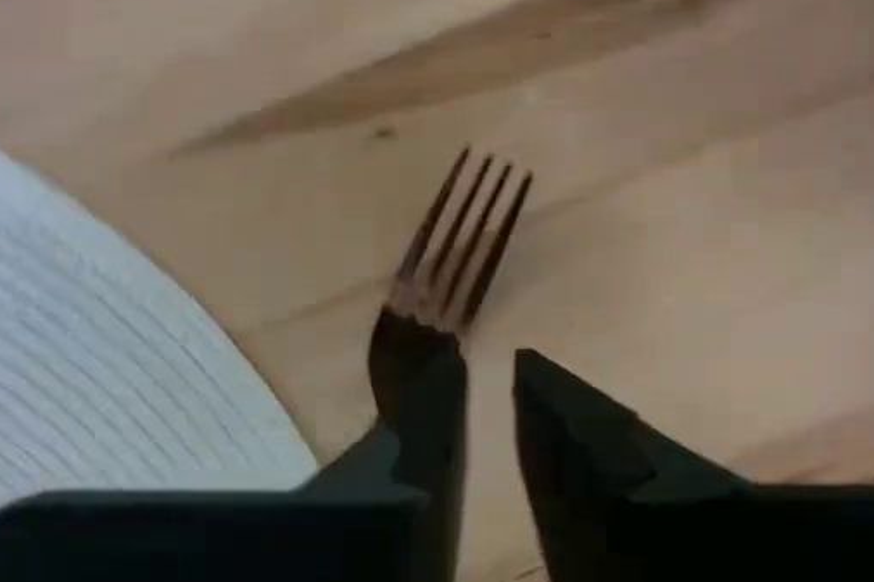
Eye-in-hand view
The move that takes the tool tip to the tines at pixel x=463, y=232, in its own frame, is 0.8 centimeters left, 1.9 centimeters up and 3.6 centimeters forward.
